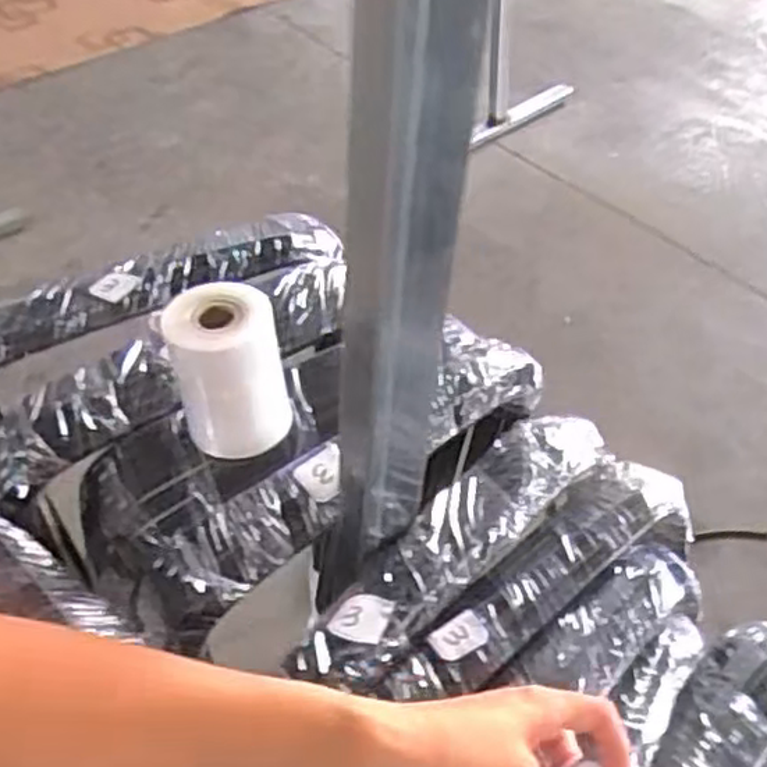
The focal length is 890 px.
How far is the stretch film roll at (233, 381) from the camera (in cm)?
60.8
